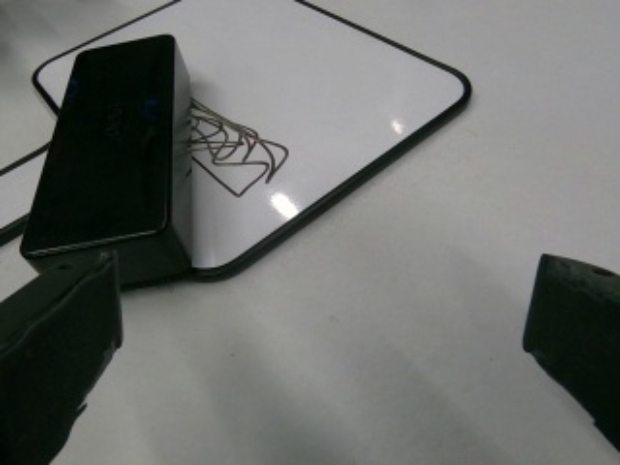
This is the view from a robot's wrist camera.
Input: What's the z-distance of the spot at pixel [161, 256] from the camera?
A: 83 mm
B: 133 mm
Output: B: 133 mm
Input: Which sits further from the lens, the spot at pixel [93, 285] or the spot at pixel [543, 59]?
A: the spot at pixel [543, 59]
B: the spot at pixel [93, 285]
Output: A: the spot at pixel [543, 59]
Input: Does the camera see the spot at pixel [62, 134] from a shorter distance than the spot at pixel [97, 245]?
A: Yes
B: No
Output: B: No
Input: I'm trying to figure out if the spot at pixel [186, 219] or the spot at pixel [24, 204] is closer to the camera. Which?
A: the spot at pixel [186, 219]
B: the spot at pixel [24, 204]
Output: A: the spot at pixel [186, 219]
